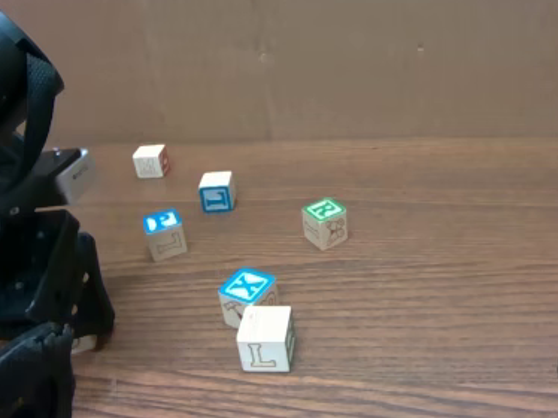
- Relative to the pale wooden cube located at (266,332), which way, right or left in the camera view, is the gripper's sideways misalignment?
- Right
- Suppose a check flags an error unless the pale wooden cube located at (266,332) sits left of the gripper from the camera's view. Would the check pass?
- Yes
